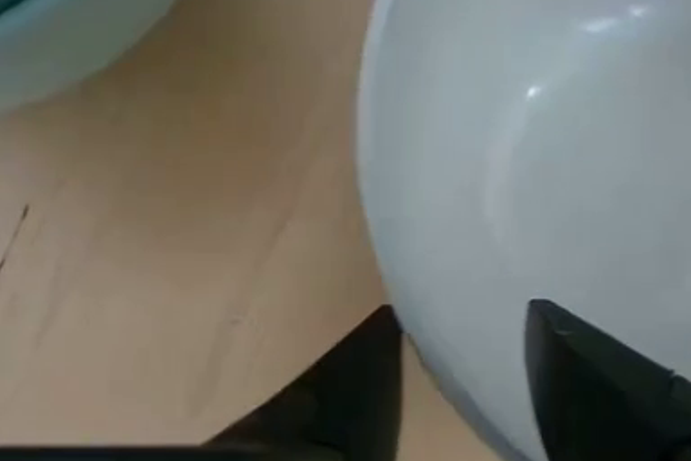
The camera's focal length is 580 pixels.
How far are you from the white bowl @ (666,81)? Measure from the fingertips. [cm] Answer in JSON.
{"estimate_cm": 10.0}
